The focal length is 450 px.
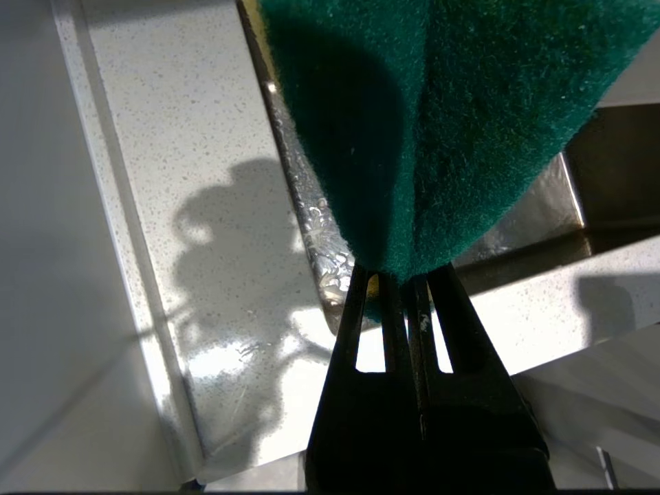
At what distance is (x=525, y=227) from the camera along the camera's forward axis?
0.644 m

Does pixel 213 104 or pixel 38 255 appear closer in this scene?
pixel 38 255

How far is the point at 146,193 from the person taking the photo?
15.51 inches

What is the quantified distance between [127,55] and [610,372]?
0.870 meters

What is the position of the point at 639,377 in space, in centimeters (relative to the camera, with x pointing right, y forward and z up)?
(51.5, 70.3, -21.7)

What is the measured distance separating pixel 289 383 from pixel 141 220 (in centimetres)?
19.5

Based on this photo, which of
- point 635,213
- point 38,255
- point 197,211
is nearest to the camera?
point 38,255

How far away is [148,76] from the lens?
15.86 inches

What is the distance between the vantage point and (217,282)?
1.301 feet

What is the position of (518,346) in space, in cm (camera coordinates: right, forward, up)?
(18.7, 43.1, -9.8)

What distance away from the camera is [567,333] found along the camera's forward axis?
43.4 centimetres

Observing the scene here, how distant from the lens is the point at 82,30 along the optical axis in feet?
1.275

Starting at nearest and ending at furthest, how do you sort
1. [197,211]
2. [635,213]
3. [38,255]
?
[38,255] < [197,211] < [635,213]

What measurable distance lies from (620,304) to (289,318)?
33.7 cm

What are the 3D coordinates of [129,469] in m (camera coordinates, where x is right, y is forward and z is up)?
(-0.150, 0.345, -0.167)

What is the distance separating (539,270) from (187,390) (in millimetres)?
371

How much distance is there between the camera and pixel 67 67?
1.207 ft

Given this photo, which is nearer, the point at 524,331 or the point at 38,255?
the point at 38,255

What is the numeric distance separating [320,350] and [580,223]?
1.538 ft

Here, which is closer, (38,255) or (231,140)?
(38,255)

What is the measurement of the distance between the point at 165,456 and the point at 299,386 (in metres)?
0.130

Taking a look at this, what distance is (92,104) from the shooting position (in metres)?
0.371

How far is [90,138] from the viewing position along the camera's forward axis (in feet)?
1.222
